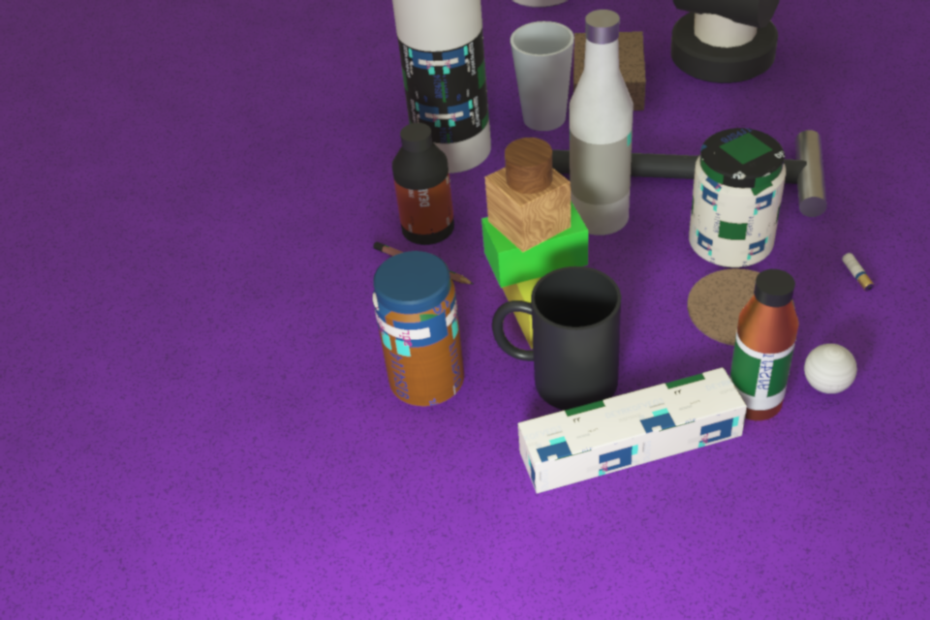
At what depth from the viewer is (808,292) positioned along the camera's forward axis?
1.048 m

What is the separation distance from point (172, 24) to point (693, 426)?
94.4 cm

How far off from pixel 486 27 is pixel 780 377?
2.283ft

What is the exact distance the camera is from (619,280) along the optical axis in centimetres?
107.8

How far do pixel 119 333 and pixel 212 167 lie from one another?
0.854ft

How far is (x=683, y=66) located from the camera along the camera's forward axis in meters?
1.304

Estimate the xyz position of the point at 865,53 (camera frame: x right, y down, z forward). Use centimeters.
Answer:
(47.6, -30.4, 131.3)

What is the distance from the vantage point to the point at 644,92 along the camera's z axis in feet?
4.097

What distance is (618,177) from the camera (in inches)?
42.44

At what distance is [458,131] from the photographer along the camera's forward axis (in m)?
1.176

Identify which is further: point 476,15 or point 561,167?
point 561,167

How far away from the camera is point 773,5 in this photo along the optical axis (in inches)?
49.73

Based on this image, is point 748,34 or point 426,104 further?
point 748,34

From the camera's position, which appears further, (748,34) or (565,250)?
(748,34)

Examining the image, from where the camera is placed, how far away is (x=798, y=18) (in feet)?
4.514

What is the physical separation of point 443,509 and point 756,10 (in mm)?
672

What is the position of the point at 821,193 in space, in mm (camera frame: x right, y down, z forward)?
(357, -117, 1108)
